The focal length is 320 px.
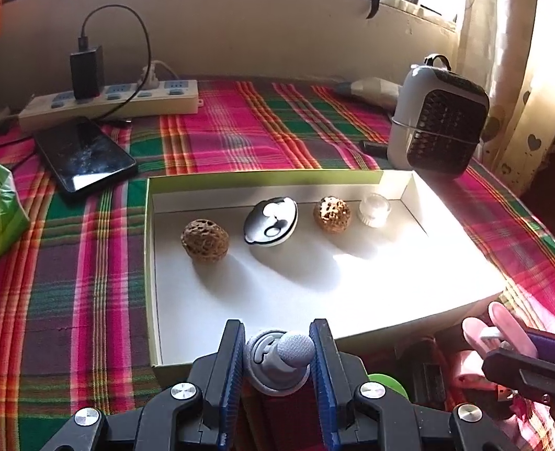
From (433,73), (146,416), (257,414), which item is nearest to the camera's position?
(146,416)

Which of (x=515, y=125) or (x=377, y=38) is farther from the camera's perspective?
(x=515, y=125)

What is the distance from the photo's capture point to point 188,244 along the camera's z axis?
0.658ft

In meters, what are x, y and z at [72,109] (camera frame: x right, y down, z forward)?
(-0.259, -0.153, 0.331)

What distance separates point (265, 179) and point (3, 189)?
0.21m

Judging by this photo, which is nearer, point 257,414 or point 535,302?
point 257,414

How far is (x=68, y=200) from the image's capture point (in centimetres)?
24.1

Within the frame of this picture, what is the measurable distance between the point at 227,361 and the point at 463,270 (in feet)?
0.73

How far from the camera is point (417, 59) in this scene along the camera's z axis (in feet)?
1.98

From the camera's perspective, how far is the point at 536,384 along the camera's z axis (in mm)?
93

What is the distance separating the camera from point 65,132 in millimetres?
308

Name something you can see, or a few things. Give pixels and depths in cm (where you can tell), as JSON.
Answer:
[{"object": "small clear cap", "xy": [374, 208]}, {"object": "power strip", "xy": [109, 101], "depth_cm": 35.0}, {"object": "shallow white box", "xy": [381, 305], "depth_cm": 21.3}, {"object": "small heater", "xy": [439, 122], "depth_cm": 31.2}, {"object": "phone", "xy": [86, 153], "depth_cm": 28.1}]

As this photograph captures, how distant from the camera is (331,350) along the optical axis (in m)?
0.09

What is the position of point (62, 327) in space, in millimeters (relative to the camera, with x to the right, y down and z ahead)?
(-133, 61, 159)

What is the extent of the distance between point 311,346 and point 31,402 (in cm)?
16.2

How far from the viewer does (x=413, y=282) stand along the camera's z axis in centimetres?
23.3

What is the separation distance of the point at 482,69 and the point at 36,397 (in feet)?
2.42

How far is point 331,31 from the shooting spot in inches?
20.62
